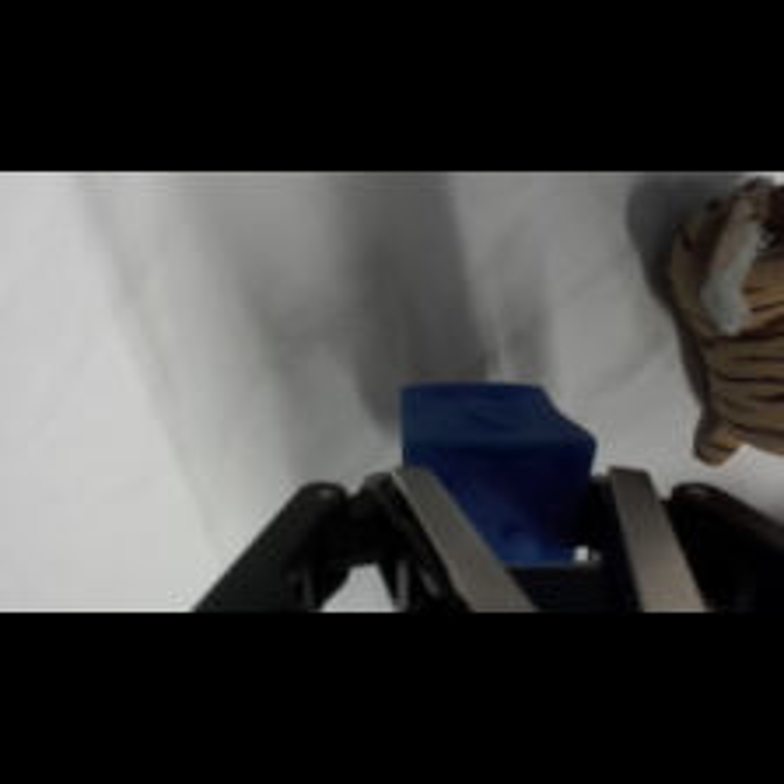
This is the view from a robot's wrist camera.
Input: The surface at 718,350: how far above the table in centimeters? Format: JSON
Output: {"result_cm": 2.6}
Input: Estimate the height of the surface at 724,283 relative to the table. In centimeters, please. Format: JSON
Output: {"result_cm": 4.6}
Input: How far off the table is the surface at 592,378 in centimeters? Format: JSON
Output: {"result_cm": 0.0}
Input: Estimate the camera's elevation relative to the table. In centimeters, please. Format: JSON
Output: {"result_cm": 20.8}
